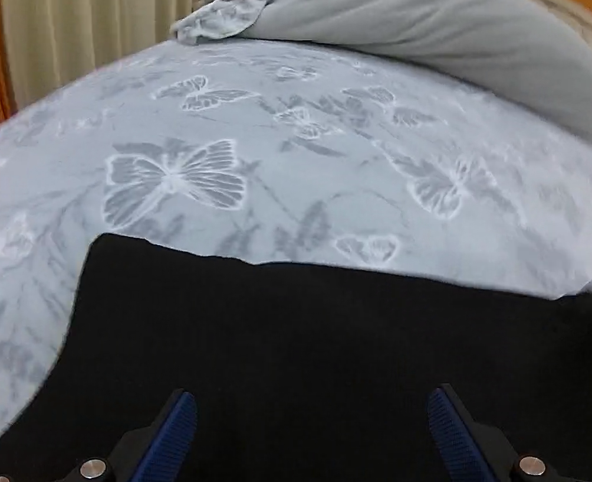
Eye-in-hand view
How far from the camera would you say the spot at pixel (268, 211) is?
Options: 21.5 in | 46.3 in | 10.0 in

10.0 in

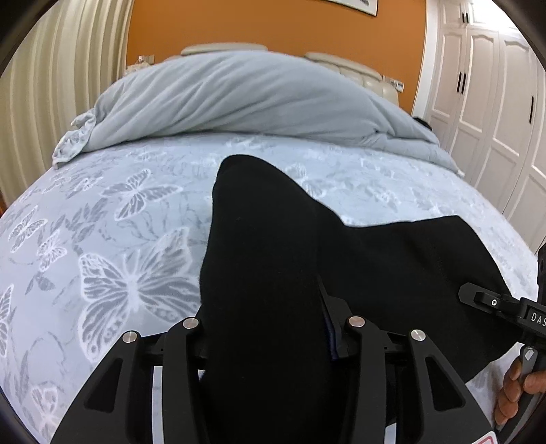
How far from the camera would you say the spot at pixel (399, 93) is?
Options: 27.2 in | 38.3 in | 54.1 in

54.1 in

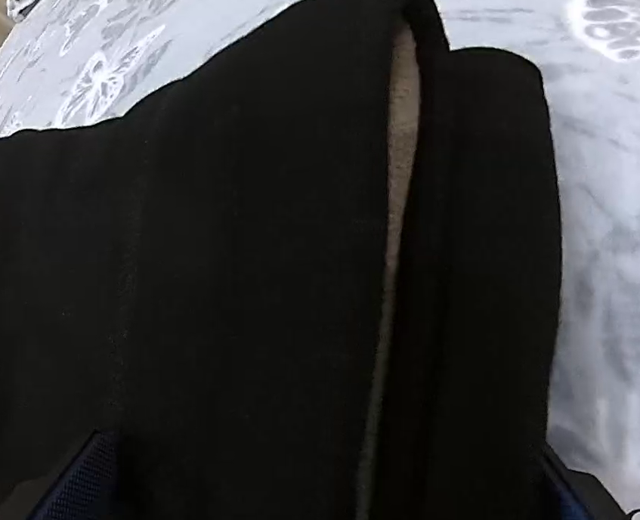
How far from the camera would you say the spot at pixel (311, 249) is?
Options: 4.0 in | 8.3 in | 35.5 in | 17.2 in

4.0 in

